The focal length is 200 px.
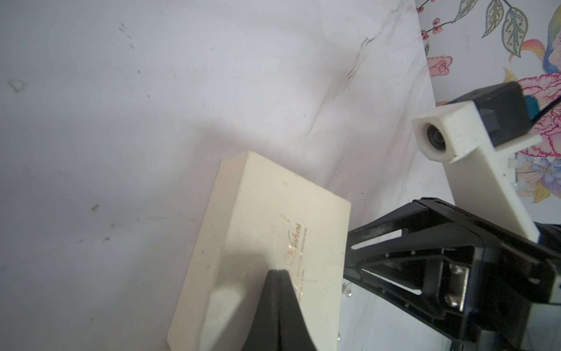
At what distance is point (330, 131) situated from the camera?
19.4 centimetres

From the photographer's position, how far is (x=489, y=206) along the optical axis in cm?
12.0

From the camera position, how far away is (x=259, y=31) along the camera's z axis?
153mm

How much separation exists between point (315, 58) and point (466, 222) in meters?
0.173

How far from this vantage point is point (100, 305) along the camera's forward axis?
0.084 m

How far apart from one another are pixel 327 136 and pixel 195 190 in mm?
131

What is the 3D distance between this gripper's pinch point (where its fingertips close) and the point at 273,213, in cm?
3.1

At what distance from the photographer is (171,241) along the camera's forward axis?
0.335 feet

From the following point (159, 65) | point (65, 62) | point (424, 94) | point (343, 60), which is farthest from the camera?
point (424, 94)

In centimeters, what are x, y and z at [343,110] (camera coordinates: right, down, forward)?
(7.1, -6.2, 21.3)

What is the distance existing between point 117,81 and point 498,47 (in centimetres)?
66.3

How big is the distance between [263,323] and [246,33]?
164mm

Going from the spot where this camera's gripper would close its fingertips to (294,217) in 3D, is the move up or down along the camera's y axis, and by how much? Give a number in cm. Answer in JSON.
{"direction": "up", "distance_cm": 2.7}

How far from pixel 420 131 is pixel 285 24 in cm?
13.7

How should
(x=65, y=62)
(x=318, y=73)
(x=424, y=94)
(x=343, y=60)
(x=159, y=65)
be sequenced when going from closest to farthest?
(x=65, y=62) < (x=159, y=65) < (x=318, y=73) < (x=343, y=60) < (x=424, y=94)

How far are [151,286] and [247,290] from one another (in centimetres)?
4.9

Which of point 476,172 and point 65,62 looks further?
point 476,172

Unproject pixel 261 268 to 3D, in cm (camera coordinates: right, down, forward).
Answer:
(-0.8, 4.2, 9.1)

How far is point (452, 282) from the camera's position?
113 millimetres

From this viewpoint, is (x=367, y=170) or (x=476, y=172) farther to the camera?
(x=367, y=170)

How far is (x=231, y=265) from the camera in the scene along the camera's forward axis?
83mm

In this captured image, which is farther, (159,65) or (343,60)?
(343,60)

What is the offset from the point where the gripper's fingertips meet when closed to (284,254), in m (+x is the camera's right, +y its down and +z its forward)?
(0.003, -0.011, 0.004)

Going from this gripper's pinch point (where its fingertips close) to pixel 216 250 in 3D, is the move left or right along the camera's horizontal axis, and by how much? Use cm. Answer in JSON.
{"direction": "left", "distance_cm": 2.7}

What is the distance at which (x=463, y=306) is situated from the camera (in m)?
0.108

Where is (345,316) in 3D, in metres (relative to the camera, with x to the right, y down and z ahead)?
(0.062, 0.124, 0.180)

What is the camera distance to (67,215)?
0.080m
